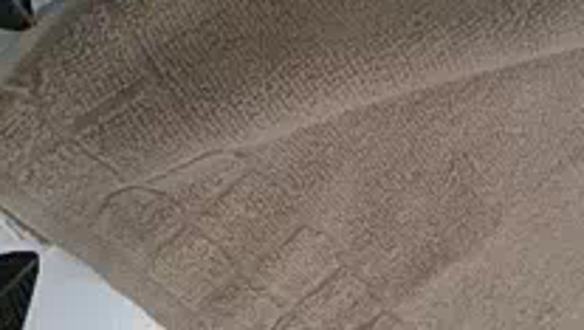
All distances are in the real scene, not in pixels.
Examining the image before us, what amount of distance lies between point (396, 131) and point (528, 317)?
12.1 centimetres

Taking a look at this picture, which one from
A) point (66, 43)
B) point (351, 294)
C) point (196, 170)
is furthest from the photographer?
point (351, 294)

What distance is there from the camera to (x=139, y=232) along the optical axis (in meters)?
0.221

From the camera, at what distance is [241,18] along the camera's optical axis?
0.195 m

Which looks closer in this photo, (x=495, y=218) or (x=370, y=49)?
(x=370, y=49)

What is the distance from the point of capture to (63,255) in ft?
0.718

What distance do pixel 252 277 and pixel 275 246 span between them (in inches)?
0.60

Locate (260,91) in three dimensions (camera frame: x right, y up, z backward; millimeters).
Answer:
(-11, 24, -202)

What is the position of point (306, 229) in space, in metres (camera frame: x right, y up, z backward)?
(0.005, -0.025, -0.239)

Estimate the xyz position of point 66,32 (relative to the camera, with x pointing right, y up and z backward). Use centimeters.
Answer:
(-7.0, 4.1, -18.3)

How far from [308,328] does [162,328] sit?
60mm

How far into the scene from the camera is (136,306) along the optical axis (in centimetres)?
23.5

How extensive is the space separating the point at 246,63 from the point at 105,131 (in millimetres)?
51

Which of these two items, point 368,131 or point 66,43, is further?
point 368,131

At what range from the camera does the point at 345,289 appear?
254mm

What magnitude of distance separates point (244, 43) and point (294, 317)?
11.6 centimetres

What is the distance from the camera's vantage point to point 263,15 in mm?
197

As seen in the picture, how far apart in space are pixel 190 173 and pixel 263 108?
0.037m

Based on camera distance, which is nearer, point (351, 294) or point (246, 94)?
point (246, 94)

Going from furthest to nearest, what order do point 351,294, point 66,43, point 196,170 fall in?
1. point 351,294
2. point 196,170
3. point 66,43

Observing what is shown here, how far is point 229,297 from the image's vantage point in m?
0.241

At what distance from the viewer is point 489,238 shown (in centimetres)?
26.1

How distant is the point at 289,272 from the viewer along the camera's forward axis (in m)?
0.243
